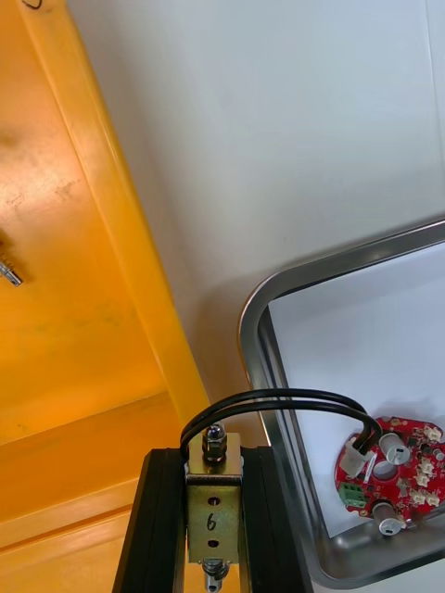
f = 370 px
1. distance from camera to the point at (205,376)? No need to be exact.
Estimated at 25 cm.
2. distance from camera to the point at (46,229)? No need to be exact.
Estimated at 21 cm.
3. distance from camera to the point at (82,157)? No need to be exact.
Estimated at 14 cm.
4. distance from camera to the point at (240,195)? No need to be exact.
Estimated at 22 cm.
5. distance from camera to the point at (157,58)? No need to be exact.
Estimated at 20 cm.
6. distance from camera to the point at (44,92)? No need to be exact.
Estimated at 19 cm.
